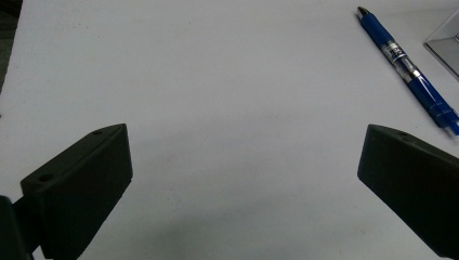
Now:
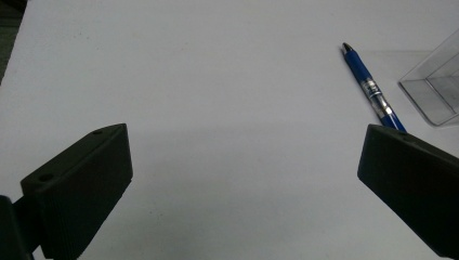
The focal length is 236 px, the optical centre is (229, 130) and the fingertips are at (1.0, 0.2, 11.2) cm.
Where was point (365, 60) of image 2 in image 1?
[385, 22]
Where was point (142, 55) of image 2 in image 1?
[144, 40]
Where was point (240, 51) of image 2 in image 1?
[247, 26]
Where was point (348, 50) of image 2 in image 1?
[364, 14]
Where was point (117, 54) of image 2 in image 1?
[118, 41]
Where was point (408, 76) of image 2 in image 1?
[434, 35]
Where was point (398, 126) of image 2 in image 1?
[430, 88]
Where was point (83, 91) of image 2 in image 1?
[86, 82]
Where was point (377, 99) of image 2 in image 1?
[402, 62]
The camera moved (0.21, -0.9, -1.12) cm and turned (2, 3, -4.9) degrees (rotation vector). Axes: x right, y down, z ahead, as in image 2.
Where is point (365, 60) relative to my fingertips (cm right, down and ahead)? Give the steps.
Same point in image 1: (385, 22)
Lens distortion: small
Corrected for the turn = (385, 22) rotated by (-2, -3, 4.9) degrees = (374, 48)
Disparity in y = 48 - 60 = -12 px
Pixels from centre = 48 - 130 = -82 px
Depth = (focal length * move down - pixels from centre * move ahead) / disparity = (236 * (-0.9) - (-82) * (-1.12)) / (-12) = (-212.4 - 91.84) / (-12) = -304.24 / (-12) = 25.4 cm
Right of the camera = (x - centre x) * depth / focal length = (365 - 229) * 25.4 / 236 = 14.6 cm
Down from the camera = (y - centre y) * depth / focal length = (60 - 130) * 25.4 / 236 = -7.5 cm
Offset = (right, down, depth) - fingertips = (14.6, -7.5, 25.4) - (1.0, 0.2, 11.2) = (13.6, -7.7, 14.2) cm
Between the fingers? no
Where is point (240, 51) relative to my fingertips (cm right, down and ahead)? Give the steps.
Same point in image 1: (247, 26)
Lens distortion: small
Corrected for the turn = (247, 26) rotated by (-2, -3, 4.9) degrees = (243, 37)
Disparity in y = 37 - 51 = -14 px
Pixels from centre = 37 - 130 = -93 px
Depth = (focal length * move down - pixels from centre * move ahead) / disparity = (236 * (-0.9) - (-93) * (-1.12)) / (-14) = (-212.4 - 104.16) / (-14) = -316.56 / (-14) = 22.6 cm
Right of the camera = (x - centre x) * depth / focal length = (240 - 229) * 22.6 / 236 = 1.1 cm
Down from the camera = (y - centre y) * depth / focal length = (51 - 130) * 22.6 / 236 = -7.6 cm
Offset = (right, down, depth) - fingertips = (1.1, -7.6, 22.6) - (1.0, 0.2, 11.2) = (0.1, -7.8, 11.4) cm
Between the fingers? no
